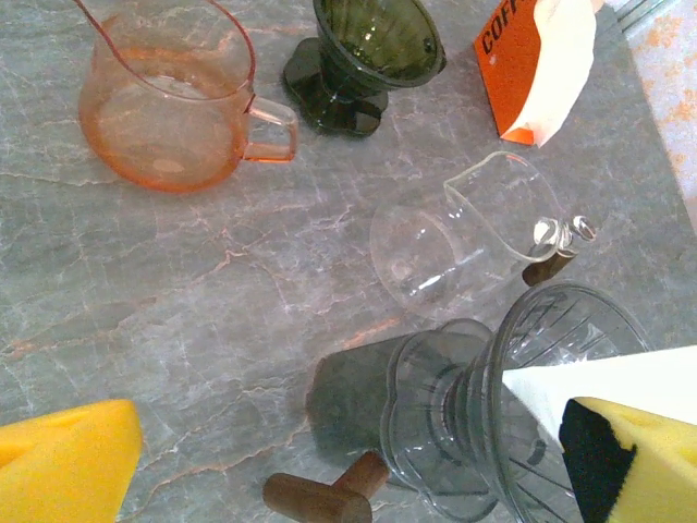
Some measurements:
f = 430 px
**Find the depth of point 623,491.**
From the viewpoint of this photo, point 623,491 is 2.9 inches away.

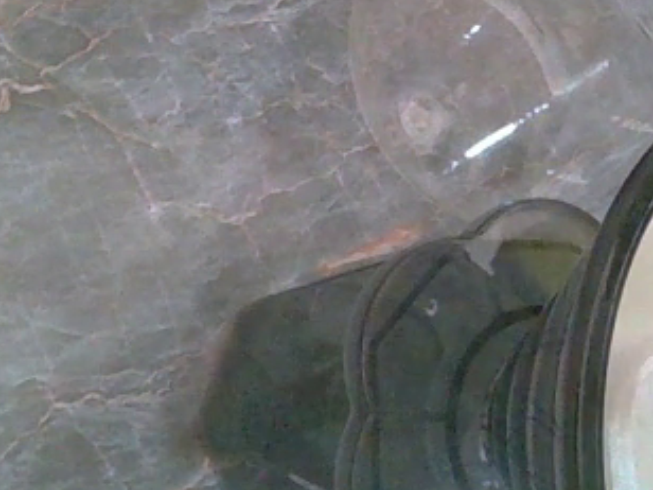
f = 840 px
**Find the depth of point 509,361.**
From the viewpoint of this photo, point 509,361 is 6.7 inches away.

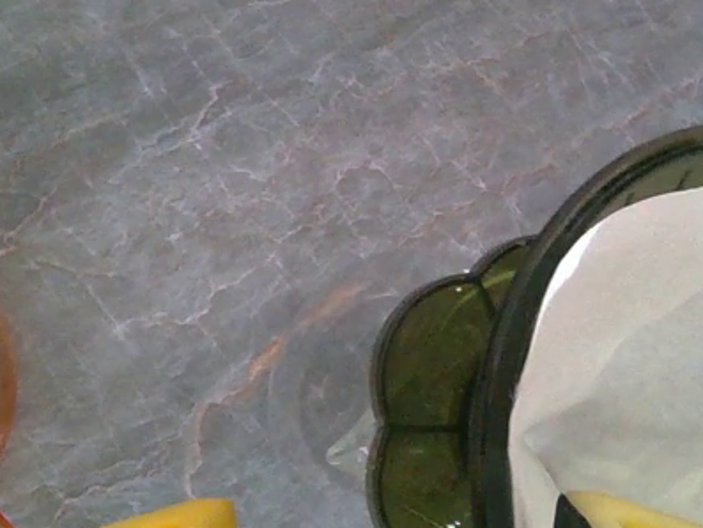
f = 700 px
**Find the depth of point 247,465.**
From the viewpoint of this photo, point 247,465 is 10.2 inches away.

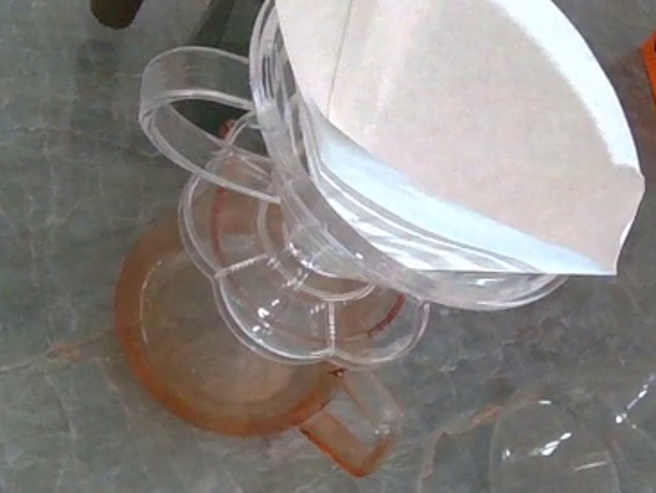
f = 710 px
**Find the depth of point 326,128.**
From the viewpoint of this photo, point 326,128 is 5.6 inches away.

